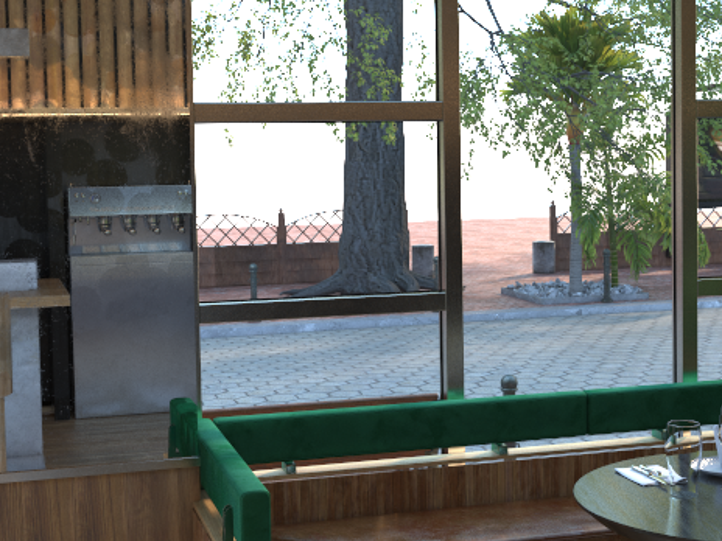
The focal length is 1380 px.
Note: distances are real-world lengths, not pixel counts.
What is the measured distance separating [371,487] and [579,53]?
1.80 metres

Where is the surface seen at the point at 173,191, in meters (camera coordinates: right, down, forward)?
(-0.59, -0.25, 4.41)

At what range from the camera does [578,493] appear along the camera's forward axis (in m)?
3.99

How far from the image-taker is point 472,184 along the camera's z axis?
16.8ft

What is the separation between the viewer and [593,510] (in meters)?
3.80

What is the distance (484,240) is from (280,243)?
0.77m

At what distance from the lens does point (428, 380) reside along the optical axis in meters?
5.14

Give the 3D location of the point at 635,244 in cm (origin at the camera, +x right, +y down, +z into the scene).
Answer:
(107, -10, 531)

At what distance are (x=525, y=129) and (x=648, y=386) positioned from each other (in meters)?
1.08

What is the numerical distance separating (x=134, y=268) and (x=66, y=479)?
693mm

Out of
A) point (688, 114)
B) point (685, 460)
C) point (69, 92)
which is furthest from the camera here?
point (688, 114)

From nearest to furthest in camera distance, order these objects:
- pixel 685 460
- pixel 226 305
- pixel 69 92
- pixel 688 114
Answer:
pixel 685 460, pixel 69 92, pixel 226 305, pixel 688 114

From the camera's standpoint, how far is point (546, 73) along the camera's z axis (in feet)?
16.9

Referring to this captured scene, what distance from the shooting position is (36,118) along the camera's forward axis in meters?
4.30

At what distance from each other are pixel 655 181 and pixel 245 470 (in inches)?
85.6

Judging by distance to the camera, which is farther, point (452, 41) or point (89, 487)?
point (452, 41)

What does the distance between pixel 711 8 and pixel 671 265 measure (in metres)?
1.02

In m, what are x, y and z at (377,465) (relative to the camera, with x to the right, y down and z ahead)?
(0.06, 0.69, 4.93)

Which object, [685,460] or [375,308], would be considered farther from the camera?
[375,308]

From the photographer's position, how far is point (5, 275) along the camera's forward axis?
4.31m

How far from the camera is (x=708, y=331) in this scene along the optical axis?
5.42 metres

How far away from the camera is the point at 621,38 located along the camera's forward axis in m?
5.23

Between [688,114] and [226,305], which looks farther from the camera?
[688,114]
